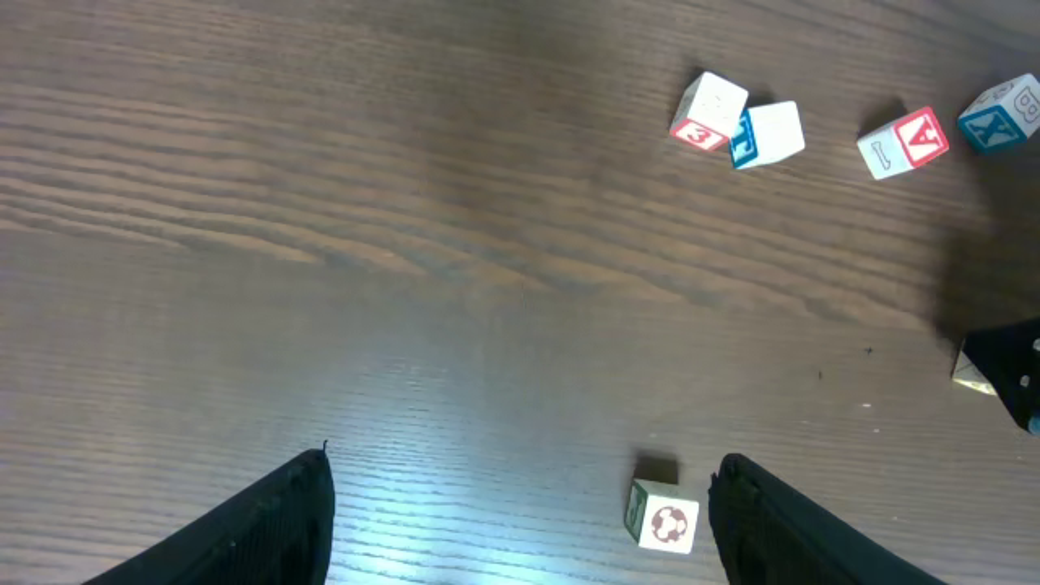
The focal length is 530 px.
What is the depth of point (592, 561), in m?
0.32
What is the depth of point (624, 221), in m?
0.33
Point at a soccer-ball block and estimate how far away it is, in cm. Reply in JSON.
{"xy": [662, 511], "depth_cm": 28.9}
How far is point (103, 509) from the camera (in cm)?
28.7
